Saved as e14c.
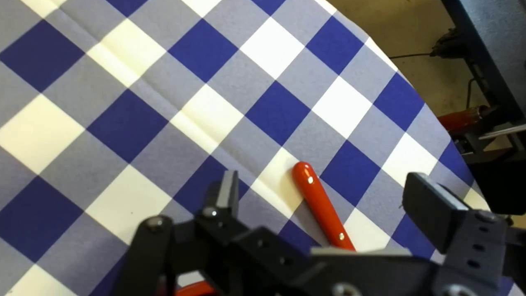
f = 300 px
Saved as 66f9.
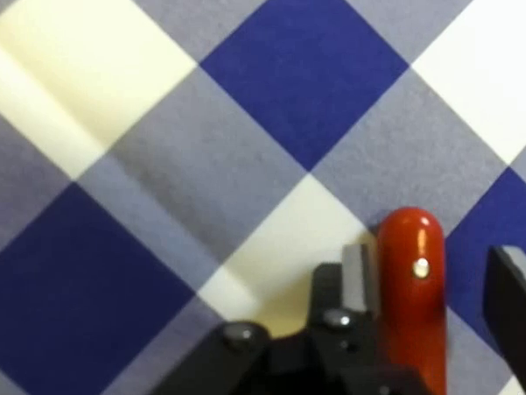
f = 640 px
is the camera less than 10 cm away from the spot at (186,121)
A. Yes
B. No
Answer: B
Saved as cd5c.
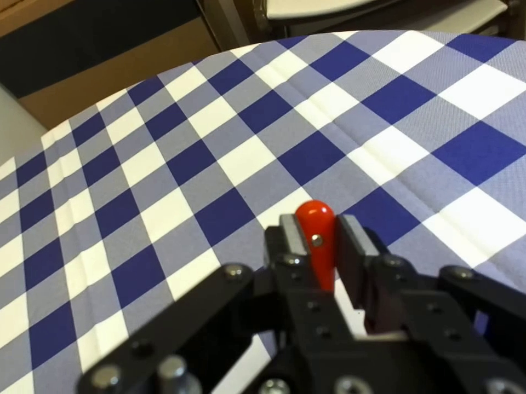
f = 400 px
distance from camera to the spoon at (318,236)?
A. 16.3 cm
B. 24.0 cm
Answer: A
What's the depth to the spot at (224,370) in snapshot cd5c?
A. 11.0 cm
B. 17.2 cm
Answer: A
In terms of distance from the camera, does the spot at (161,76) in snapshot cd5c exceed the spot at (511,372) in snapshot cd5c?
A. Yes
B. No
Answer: A
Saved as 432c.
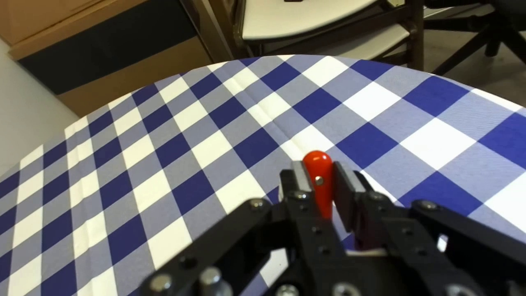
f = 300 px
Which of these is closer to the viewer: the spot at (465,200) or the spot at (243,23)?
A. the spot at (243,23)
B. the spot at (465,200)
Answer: B
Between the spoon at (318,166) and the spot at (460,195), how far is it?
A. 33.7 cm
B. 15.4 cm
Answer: B
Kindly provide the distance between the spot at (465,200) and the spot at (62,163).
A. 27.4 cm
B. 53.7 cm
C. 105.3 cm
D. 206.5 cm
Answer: B
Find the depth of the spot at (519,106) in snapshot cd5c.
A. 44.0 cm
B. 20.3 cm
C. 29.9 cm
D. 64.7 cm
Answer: C
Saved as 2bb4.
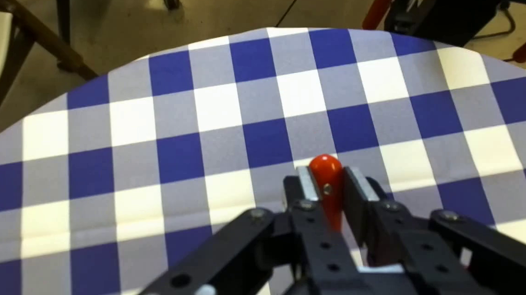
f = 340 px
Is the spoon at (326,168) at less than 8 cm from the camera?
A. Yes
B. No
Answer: B
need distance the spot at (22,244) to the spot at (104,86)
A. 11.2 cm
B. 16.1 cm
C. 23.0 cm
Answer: B
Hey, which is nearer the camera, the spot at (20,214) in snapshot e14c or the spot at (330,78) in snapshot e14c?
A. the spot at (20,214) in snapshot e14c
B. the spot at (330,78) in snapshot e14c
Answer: A
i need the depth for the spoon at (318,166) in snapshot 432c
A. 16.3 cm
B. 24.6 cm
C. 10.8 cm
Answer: A
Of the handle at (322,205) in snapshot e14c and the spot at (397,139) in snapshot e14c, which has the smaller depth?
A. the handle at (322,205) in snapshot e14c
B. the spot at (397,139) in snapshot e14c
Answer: A
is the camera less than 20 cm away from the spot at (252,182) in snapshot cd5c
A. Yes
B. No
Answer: B
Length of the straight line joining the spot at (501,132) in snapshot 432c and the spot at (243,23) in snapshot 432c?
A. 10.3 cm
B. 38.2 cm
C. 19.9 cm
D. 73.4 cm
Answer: D
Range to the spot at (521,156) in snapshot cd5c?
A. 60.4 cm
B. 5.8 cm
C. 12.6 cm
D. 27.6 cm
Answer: D
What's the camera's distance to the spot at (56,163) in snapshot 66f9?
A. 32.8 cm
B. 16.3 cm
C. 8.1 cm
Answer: B
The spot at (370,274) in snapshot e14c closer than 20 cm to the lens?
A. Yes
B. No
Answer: A
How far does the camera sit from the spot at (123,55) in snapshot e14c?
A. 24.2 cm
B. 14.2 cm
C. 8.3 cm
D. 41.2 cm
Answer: A
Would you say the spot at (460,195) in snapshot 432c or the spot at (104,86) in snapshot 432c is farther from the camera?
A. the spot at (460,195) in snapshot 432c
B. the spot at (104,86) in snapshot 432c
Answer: B
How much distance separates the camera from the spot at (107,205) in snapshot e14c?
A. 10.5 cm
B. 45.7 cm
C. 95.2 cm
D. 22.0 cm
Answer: D
